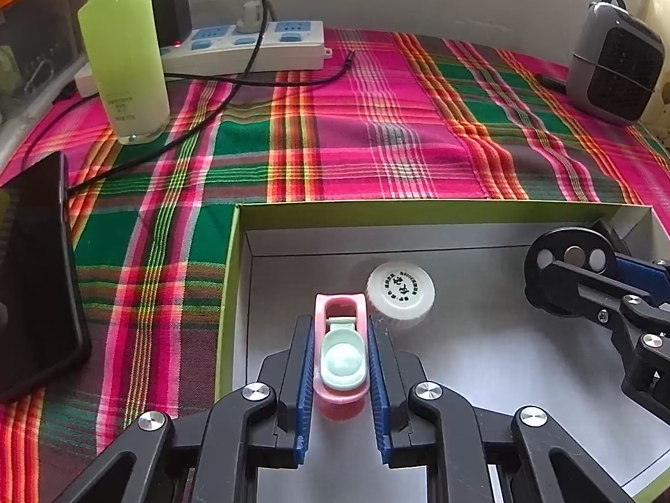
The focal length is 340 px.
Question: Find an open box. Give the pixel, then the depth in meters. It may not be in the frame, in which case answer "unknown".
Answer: (451, 212), 0.140 metres

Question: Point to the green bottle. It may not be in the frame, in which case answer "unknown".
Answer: (122, 38)

